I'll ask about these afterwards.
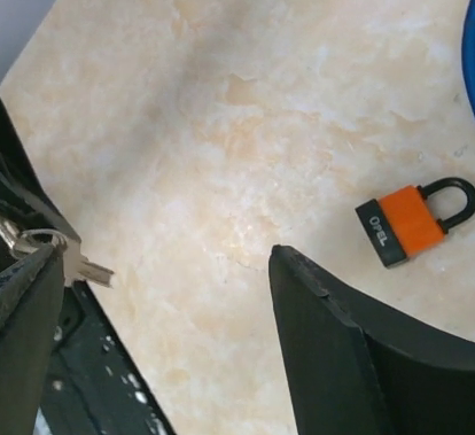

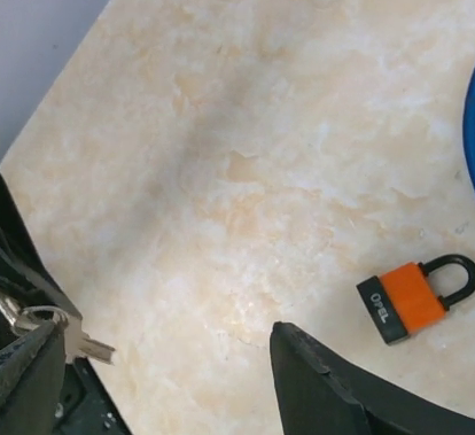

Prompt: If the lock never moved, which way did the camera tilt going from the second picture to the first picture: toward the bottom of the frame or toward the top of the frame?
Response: toward the bottom of the frame

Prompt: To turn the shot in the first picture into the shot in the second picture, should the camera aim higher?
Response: yes

